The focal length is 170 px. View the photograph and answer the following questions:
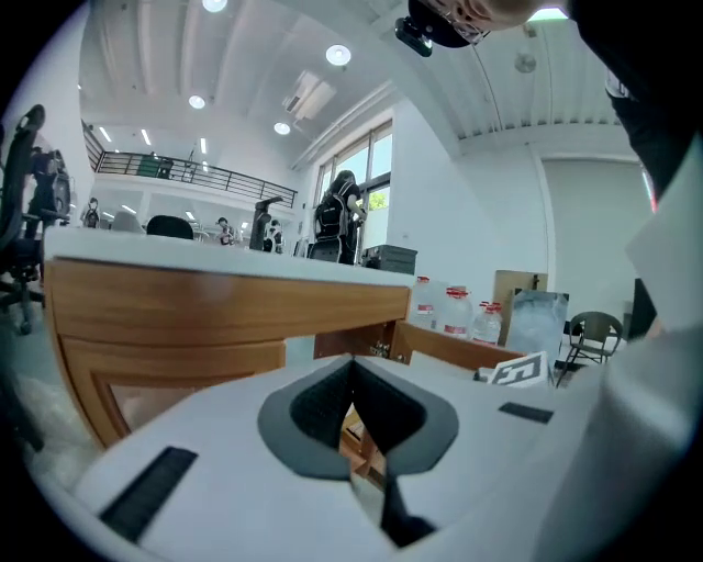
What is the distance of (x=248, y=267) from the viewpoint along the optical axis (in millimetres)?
158

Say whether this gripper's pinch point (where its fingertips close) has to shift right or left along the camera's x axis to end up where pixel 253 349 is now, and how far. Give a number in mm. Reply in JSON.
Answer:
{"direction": "left", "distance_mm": 118}

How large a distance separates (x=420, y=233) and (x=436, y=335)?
8.058ft

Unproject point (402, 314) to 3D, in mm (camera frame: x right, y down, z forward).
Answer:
(120, 83, 362)

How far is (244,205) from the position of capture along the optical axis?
4.898 m

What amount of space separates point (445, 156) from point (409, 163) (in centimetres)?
69.5

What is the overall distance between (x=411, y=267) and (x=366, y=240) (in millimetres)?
2023

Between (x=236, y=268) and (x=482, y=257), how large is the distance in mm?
2398

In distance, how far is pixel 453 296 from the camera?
1.190m

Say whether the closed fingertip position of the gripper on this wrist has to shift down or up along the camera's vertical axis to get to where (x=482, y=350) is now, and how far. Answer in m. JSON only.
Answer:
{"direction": "down", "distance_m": 0.073}

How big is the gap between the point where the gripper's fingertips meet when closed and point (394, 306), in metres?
0.245

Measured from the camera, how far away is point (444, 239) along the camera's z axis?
83.91 inches

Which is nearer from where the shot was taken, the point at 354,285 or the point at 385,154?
the point at 354,285

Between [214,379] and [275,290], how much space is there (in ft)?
0.411

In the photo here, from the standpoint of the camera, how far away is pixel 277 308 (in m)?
0.181

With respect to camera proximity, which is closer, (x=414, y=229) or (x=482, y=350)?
(x=482, y=350)

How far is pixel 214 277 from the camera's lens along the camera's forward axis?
13.6 centimetres

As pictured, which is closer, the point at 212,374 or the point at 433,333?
the point at 212,374

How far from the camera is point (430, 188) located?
228.3cm

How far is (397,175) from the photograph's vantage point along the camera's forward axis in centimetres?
276.5

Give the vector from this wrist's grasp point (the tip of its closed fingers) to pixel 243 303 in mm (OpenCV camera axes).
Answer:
(-120, -26, 46)

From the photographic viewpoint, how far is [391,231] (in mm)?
2819

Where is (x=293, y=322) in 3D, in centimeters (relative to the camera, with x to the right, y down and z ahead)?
(-6.9, 5.5, 19.5)

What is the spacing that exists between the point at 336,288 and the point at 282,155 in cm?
758.9

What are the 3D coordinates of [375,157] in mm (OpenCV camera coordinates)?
(657, -3143, 3724)

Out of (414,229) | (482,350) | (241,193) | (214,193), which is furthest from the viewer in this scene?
(241,193)

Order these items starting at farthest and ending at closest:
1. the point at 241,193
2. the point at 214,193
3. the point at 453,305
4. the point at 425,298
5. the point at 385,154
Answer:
the point at 241,193, the point at 214,193, the point at 385,154, the point at 425,298, the point at 453,305
